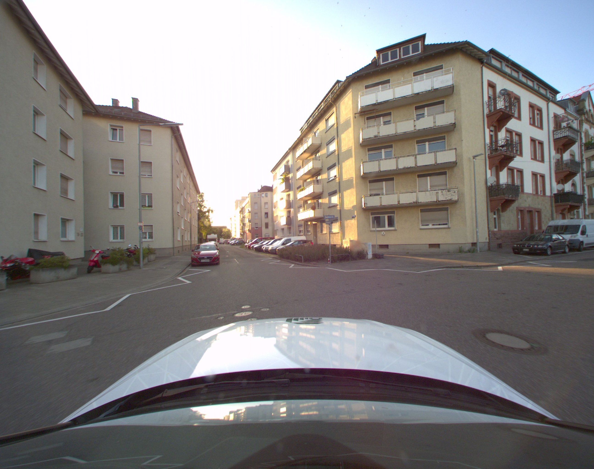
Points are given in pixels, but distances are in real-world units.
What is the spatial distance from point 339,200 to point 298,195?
9.16 m

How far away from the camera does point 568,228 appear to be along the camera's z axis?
702 inches

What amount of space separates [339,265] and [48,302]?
11.4 m

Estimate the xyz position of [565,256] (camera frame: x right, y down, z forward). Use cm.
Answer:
(1603, 142, 1346)

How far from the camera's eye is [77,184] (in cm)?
1570

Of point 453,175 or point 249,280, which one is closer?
point 249,280

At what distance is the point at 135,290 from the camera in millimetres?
7893

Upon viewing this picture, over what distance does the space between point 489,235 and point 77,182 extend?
3142cm

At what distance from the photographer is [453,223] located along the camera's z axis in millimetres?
17175

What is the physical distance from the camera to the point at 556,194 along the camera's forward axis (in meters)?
23.6

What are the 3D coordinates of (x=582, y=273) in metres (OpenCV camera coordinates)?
(9.80, 1.38, 7.75)

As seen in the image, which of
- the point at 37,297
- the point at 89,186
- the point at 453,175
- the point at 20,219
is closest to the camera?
the point at 37,297

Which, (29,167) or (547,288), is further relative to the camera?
(29,167)

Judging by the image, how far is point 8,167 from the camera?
385 inches

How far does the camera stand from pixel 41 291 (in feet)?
24.4

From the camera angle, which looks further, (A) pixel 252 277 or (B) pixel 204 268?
(B) pixel 204 268

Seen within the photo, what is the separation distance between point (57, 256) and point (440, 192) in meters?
22.3

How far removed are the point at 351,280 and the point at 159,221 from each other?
21.5m

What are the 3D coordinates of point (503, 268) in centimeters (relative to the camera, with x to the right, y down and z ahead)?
(875, 151, 960)

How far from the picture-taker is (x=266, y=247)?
25.9 metres

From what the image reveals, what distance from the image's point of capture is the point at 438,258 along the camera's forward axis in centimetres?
1358

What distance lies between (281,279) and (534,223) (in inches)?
1073

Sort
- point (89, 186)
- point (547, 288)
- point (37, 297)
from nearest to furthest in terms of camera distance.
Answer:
point (547, 288)
point (37, 297)
point (89, 186)
